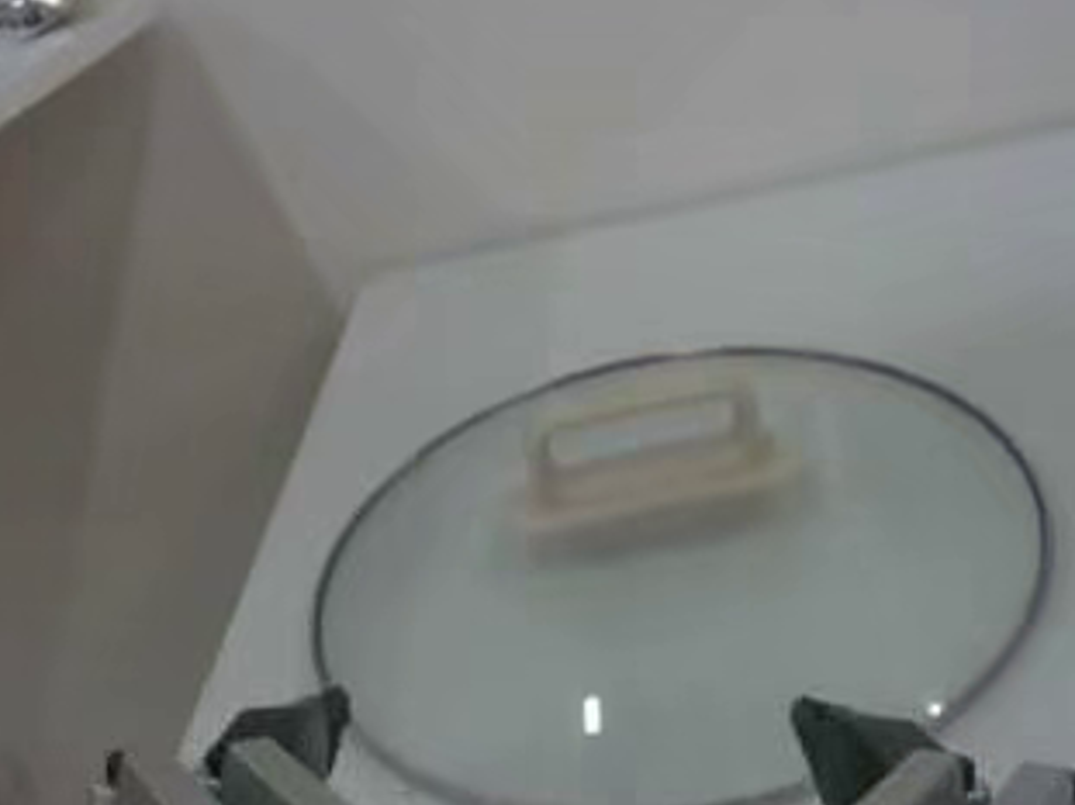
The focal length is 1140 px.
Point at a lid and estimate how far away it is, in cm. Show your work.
Position in the image: (713, 537)
Edge pixels: (316, 620), (1049, 550)
Span in the image = √((1049 - 316)² + (620 - 550)²) = 736 px
Real span ≈ 27.6 cm
Depth = focal length · real span / span in the image = 1140 · 27.6 / 736 = 42.8 cm
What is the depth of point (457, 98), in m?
0.709
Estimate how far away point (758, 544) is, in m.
0.436
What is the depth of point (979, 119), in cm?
70.4
